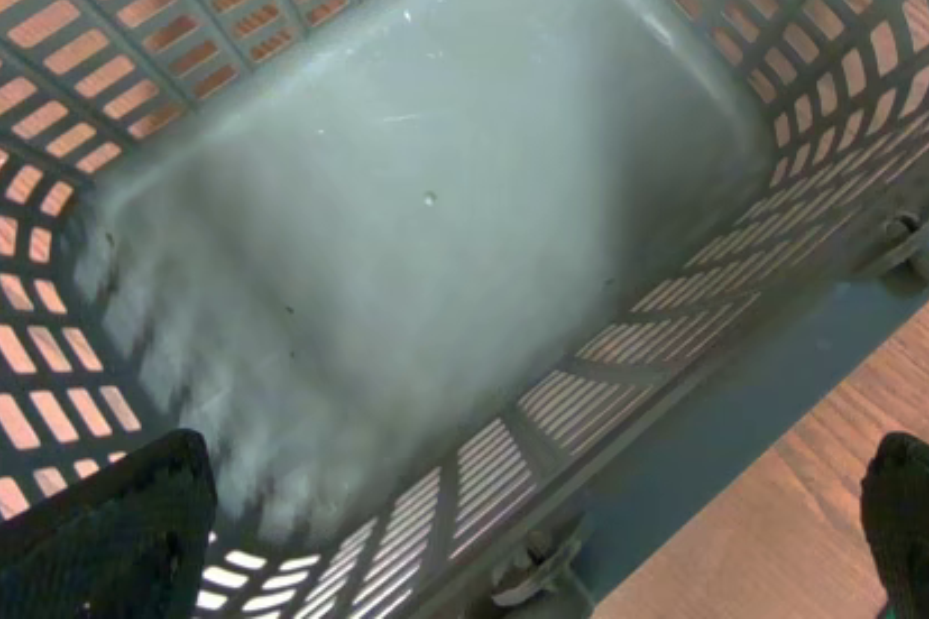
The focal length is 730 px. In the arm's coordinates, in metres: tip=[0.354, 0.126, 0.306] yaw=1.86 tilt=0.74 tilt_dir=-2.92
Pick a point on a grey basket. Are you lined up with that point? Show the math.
Grey basket: pixel (649, 43)
Going straight down, the gripper lands at: (495, 441)
Error right in the image ~ 0.085 m
Error up in the image ~ 0.223 m
Image right, in the arm's axes = (cos(yaw), sin(yaw)) = (cos(1.86), sin(1.86)) = (-0.285, 0.958)
Image up, in the arm's axes = (-sin(yaw), cos(yaw)) = (-0.958, -0.285)
Move = error right * image right + error up * image up = 0.085 * (-0.285, 0.958) + 0.223 * (-0.958, -0.285) = (-0.238, 0.018) m
Target = tip + move = (0.354, 0.126) + (-0.238, 0.018) = (0.116, 0.144) m
Length of the move = sqrt((-0.238)**2 + 0.018**2) = 0.239 m
Lined up (within 0.02 m)? 0.239 >= 0.02, so no
